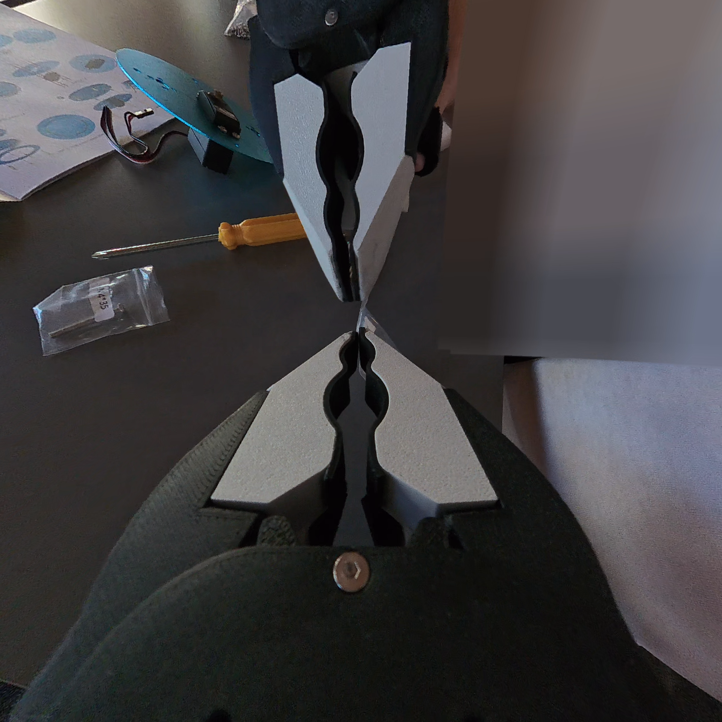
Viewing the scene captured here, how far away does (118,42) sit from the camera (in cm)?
33.4

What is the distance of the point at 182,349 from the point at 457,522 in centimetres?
17.0

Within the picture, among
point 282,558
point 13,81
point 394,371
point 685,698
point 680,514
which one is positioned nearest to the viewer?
point 282,558

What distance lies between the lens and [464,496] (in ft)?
0.214

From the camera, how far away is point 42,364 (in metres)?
0.158

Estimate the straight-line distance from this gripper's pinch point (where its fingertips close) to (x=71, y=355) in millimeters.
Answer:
155

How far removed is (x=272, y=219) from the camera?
213 mm

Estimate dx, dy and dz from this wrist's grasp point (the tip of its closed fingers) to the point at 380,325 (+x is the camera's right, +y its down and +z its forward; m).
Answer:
(0.013, -0.009, 0.049)

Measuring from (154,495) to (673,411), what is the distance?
0.664 feet

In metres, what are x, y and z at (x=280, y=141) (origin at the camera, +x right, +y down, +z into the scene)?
(-0.038, -0.103, 0.142)

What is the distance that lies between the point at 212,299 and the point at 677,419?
0.252 metres

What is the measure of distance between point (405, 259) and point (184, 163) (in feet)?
0.661

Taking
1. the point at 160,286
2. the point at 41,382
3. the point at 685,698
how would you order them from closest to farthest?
the point at 41,382 → the point at 160,286 → the point at 685,698

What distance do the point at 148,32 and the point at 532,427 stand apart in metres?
0.581

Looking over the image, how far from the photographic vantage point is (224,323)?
18.6 centimetres

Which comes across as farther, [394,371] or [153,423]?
[153,423]

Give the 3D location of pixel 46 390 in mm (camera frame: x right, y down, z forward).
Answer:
(-158, 15, 153)

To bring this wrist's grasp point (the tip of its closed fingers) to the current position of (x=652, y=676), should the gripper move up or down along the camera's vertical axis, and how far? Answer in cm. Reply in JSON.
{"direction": "down", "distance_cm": 5.9}

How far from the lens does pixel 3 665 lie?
10.7cm

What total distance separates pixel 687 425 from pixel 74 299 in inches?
12.35

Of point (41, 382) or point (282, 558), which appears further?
point (41, 382)

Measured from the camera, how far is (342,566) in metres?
0.052

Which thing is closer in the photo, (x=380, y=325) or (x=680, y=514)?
(x=680, y=514)

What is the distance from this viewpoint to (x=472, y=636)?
1.70 inches

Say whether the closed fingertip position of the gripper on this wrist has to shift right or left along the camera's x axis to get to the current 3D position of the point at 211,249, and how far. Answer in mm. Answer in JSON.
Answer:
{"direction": "left", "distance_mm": 104}

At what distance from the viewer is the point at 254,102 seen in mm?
144

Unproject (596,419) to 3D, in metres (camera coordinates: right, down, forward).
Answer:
(0.129, 0.032, 0.166)
